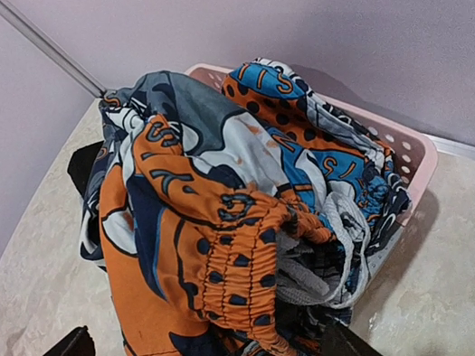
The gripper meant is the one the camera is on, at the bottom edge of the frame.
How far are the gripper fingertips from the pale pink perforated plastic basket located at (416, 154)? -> 7.5 in
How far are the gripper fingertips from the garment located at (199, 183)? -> 2.7 in
